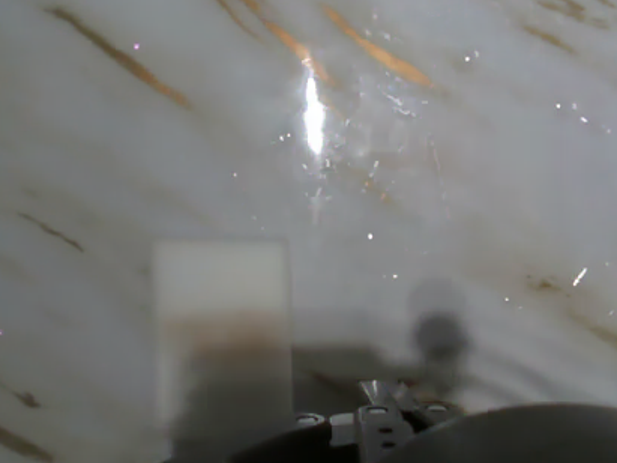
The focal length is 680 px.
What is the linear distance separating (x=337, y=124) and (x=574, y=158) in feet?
0.400

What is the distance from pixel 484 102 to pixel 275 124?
107 mm

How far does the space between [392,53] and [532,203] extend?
105 mm

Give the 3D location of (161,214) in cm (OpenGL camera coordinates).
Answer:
(-7.6, 0.9, -34.8)

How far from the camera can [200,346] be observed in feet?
1.057

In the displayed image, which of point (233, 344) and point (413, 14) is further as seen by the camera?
point (413, 14)

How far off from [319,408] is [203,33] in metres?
0.202

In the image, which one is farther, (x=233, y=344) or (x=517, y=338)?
(x=517, y=338)

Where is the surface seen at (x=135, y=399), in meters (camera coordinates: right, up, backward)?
(-0.090, -0.087, -0.348)

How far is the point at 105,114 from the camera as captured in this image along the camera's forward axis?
0.347 m

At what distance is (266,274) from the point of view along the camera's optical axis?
1.068 ft

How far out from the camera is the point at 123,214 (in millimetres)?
348

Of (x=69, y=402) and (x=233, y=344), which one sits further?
(x=69, y=402)

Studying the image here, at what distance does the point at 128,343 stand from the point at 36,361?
0.049 meters

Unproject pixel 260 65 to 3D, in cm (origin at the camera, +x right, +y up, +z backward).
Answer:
(-2.5, 8.5, -35.0)

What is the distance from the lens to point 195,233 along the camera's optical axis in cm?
34.9

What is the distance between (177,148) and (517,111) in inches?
6.88

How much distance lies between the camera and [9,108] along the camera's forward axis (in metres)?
0.345

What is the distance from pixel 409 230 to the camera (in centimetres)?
35.4

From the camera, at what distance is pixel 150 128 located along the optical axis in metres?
0.348

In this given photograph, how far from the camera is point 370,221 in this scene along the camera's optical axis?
35.3 cm
